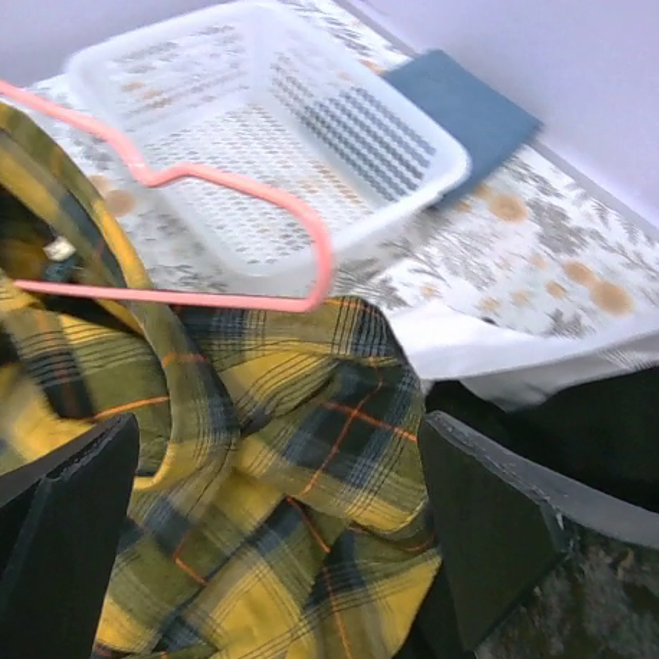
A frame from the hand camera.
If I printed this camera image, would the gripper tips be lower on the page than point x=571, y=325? yes
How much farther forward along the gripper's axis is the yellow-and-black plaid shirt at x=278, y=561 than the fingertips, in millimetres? around 40 mm
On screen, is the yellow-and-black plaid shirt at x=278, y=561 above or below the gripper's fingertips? below
